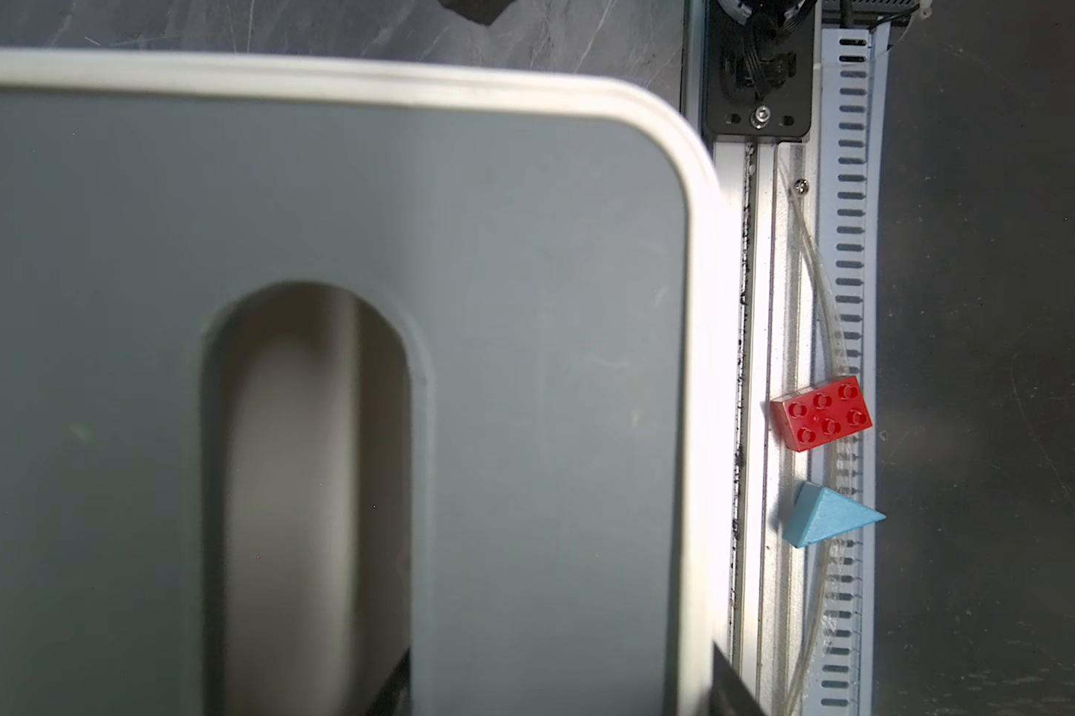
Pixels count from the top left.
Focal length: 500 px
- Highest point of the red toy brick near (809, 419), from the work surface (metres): 0.026
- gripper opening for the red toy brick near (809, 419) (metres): 0.032
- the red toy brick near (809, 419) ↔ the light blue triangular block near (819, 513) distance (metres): 0.054
